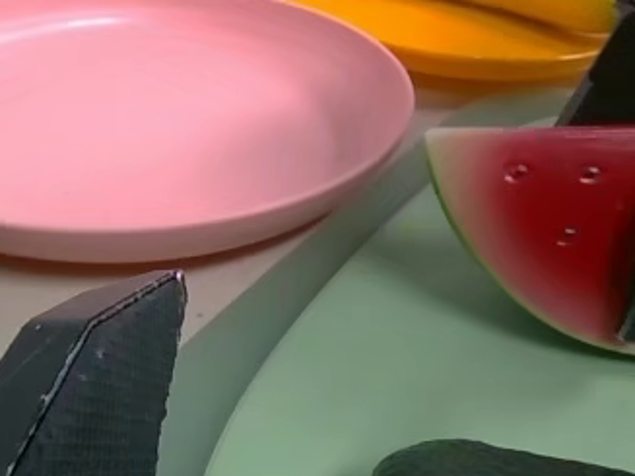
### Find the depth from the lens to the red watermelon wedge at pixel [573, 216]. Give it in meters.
0.176 m.

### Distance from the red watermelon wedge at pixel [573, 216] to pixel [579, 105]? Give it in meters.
0.053 m.

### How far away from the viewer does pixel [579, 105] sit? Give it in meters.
0.215 m.

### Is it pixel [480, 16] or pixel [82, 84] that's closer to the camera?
Pixel [82, 84].

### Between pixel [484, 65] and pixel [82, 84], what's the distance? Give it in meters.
0.161 m.

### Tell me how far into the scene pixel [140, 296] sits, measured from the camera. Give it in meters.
0.089 m.

